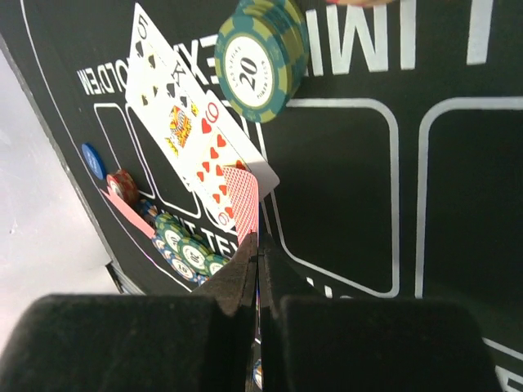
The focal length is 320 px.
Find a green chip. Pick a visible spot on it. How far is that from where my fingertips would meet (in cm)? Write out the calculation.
Where the fingertips would meet: pixel (258, 241), depth ≈ 14.9 cm
Green chip: pixel (191, 251), depth ≈ 27.6 cm
Forward = object depth − fingertip depth = 27.6 − 14.9 = 12.7 cm
Right of the fingertips ≈ -5.9 cm
Down from the fingertips ≈ 2.5 cm
Distance = √(forward² + right² + down²) = √(12.7² + (-5.9)² + 2.5²) = 14.2 cm
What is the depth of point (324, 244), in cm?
16.5
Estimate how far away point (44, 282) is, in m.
0.667
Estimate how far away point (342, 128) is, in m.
0.124
